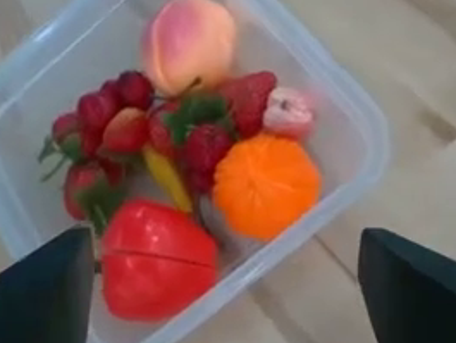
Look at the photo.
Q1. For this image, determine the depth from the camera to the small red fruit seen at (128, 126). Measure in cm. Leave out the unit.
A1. 29.5

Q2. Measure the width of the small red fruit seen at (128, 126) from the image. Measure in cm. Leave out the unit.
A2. 2.3

